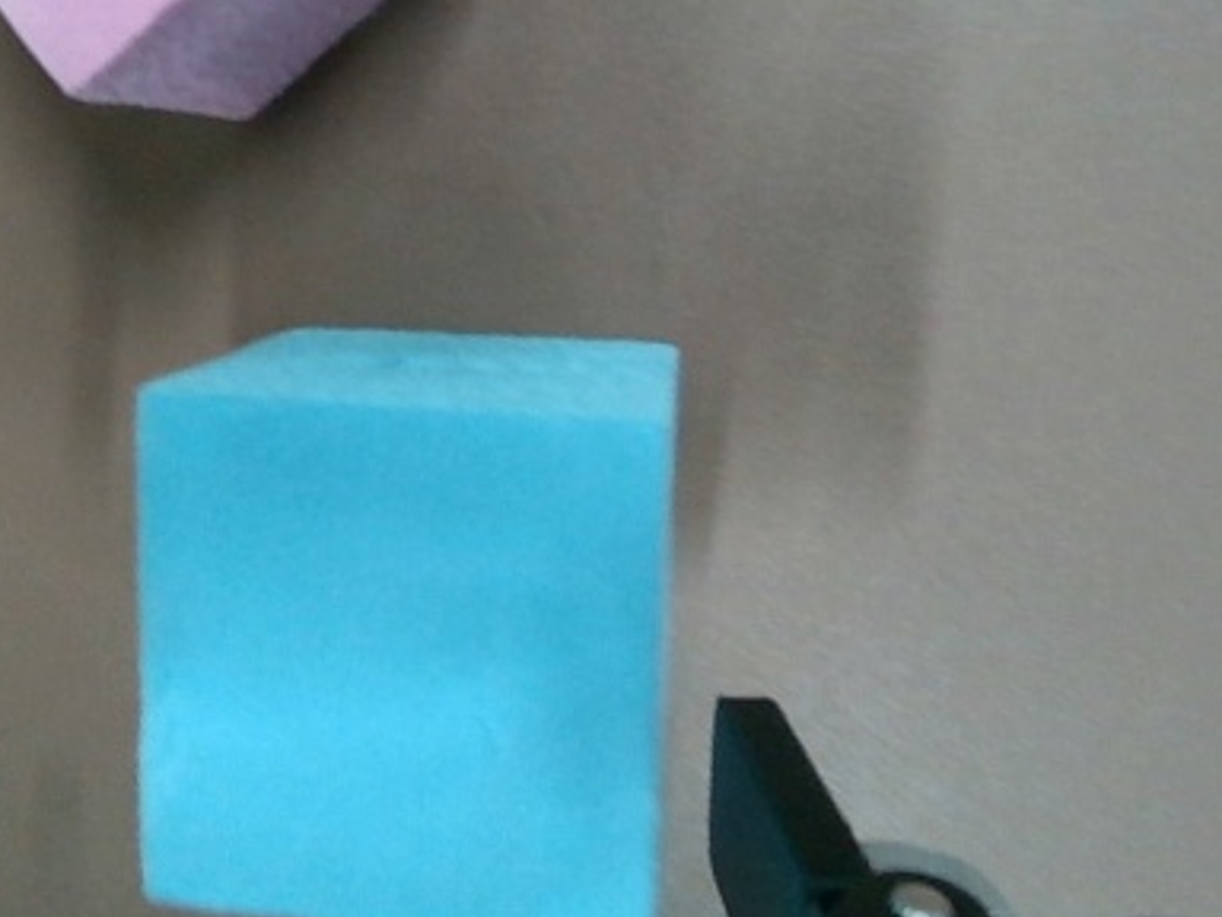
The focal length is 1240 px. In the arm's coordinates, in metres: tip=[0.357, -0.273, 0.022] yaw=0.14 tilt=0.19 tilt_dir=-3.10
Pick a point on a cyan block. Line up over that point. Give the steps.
Cyan block: pixel (402, 533)
Going straight down, the gripper lands at: (352, 760)
Error right in the picture ≈ 0.014 m
Error up in the picture ≈ 0.039 m
Picture right, in the arm's axes = (cos(yaw), sin(yaw)) = (cos(0.14), sin(0.14)) = (0.990, 0.140)
Picture up, in the arm's axes = (-sin(yaw), cos(yaw)) = (-0.140, 0.990)
Move = error right × picture right + error up × picture up = 0.014 × (0.990, 0.140) + 0.039 × (-0.140, 0.990) = (0.008, 0.041) m
Target = tip + move = (0.357, -0.273) + (0.008, 0.041) = (0.365, -0.232) m
Distance to move = √(0.008² + 0.041²) = 0.042 m
Already lined up (within 0.02 m)? 0.042 ≥ 0.02, so no
